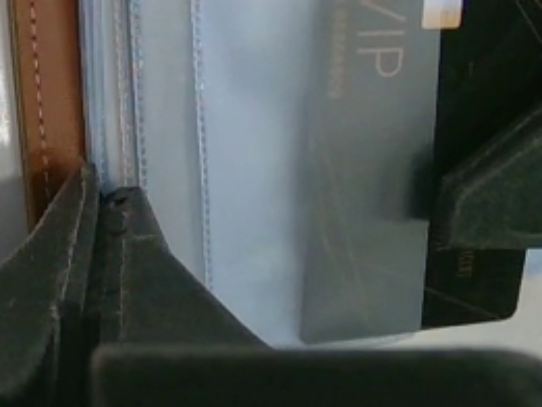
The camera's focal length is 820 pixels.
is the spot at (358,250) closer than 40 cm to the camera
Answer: yes
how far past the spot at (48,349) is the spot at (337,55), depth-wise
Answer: approx. 8.2 cm
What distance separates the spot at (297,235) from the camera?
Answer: approx. 16.9 cm
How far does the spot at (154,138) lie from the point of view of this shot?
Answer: approx. 14.5 cm
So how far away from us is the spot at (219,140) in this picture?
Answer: approx. 15.2 cm
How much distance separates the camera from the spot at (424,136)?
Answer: approx. 17.2 cm
